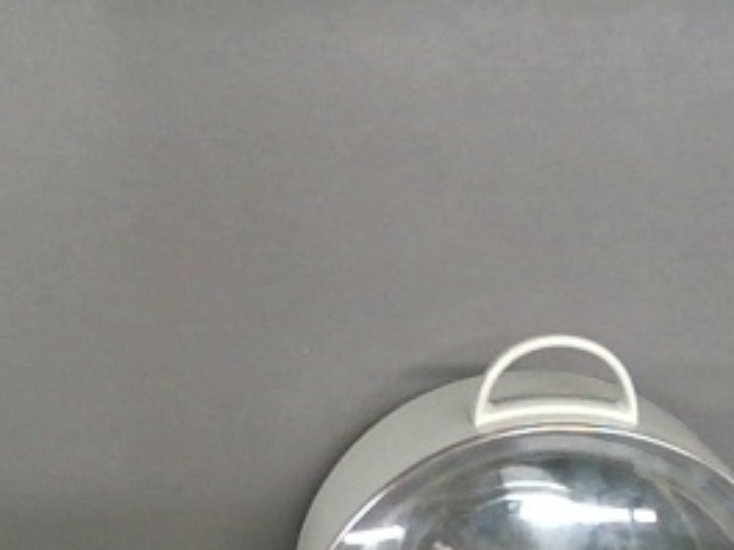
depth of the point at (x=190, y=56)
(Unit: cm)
57.4 centimetres
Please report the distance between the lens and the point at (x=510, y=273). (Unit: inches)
23.1 inches
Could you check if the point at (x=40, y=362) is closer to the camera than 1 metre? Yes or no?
yes
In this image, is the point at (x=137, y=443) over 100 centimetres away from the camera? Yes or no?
no
